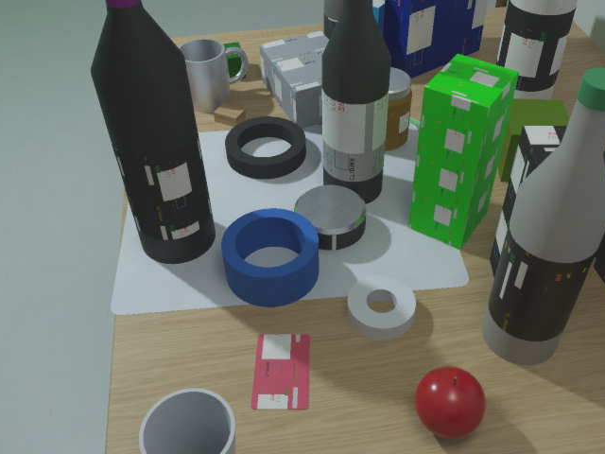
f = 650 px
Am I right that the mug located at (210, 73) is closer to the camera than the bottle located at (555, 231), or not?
no
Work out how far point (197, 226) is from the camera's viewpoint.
72.5 centimeters
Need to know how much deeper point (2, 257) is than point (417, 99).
65.9 centimeters
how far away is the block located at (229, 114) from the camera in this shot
93.1 centimeters
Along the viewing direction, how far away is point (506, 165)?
81.3 centimeters
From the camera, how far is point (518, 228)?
54.0 centimeters
